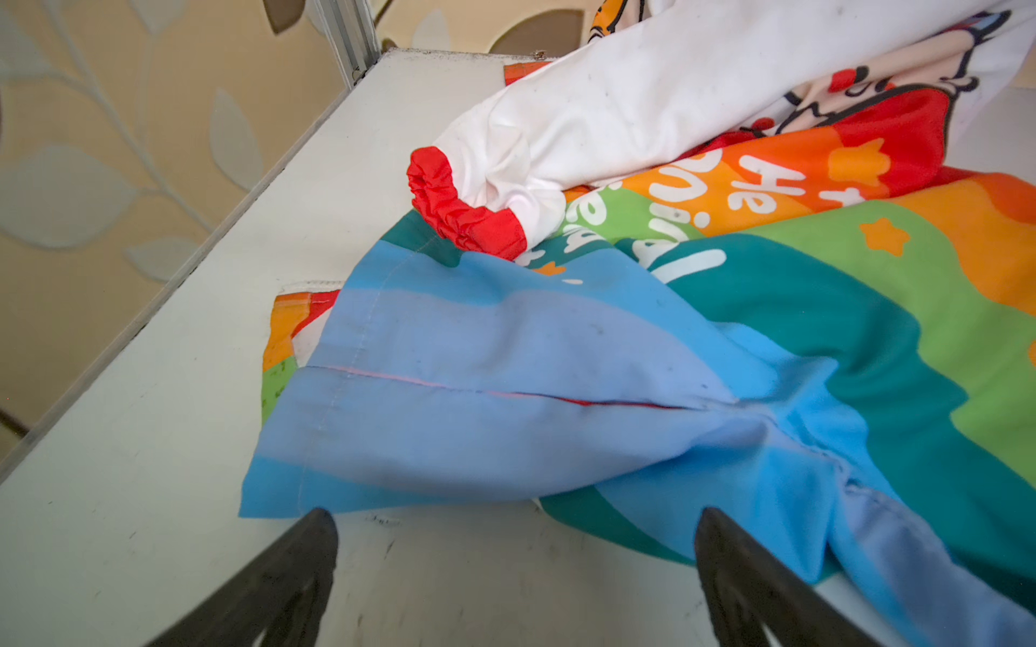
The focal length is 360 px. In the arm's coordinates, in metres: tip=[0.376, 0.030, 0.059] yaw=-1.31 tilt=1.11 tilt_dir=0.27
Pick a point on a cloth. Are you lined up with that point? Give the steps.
Cloth: at (663, 84)
Where the gripper would land if lowered vertically: (516, 556)
Gap right in the picture: about 0.081 m
Gap up in the picture: about 0.193 m
Picture right, in the arm's axes = (cos(yaw), sin(yaw)) = (cos(-1.31), sin(-1.31)) = (0.258, -0.966)
Picture up, in the arm's axes = (-sin(yaw), cos(yaw)) = (0.966, 0.258)
Move = gap right * picture right + gap up * picture up = 0.081 * (0.258, -0.966) + 0.193 * (0.966, 0.258) = (0.207, -0.028) m
Goal = tip + move = (0.376, 0.030) + (0.207, -0.028) = (0.583, 0.002) m
Length of the move = sqrt(0.207^2 + (-0.028)^2) = 0.209 m
Lined up (within 0.02 m)? 0.209 >= 0.02, so no
